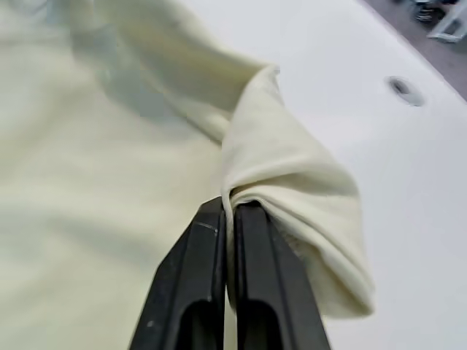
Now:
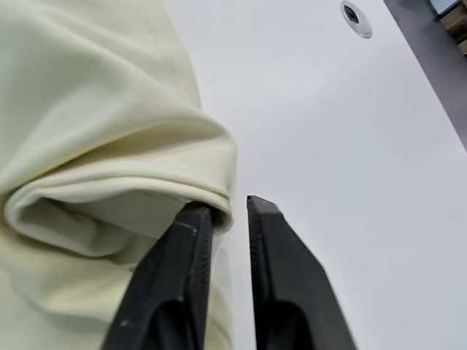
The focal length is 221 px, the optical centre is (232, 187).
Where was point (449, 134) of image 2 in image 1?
out of view
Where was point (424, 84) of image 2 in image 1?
out of view
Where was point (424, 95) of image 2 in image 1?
out of view
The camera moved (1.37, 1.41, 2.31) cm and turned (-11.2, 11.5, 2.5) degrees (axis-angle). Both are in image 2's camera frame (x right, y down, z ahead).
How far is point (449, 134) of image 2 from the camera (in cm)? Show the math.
Match in image 1: out of view, so can't triangulate
Depth by eye ≈ 30.8 cm
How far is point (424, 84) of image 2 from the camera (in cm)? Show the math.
Match in image 1: out of view, so can't triangulate
Depth by eye ≈ 32.2 cm
